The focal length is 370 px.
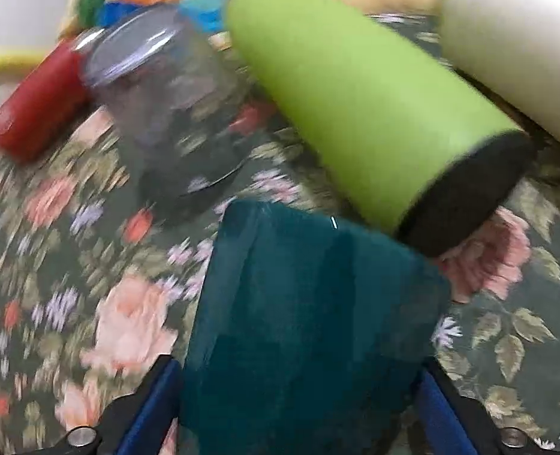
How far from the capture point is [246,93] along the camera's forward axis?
219 millimetres

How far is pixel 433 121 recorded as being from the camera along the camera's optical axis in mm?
99

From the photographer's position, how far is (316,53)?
0.445 ft

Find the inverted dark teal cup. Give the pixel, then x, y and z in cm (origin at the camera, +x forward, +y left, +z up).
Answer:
(304, 352), at (7.9, -0.5, -2.7)

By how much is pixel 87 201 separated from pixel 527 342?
0.255m

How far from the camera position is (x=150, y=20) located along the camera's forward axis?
14.3cm

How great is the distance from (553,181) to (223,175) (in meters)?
0.165

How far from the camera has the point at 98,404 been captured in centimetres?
15.5

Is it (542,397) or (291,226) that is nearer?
(291,226)

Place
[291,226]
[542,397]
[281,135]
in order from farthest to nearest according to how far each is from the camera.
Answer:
[281,135] > [542,397] > [291,226]

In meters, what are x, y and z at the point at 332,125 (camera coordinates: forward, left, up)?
(0.129, -0.018, 0.037)

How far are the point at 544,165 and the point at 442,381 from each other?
123mm

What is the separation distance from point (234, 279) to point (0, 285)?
242 millimetres

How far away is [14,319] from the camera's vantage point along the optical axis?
0.657 feet

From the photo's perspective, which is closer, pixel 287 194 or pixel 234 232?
pixel 234 232

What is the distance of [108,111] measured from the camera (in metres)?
0.152

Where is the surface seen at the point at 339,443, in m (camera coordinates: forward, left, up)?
(0.088, -0.016, -0.059)

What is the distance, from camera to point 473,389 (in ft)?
0.377
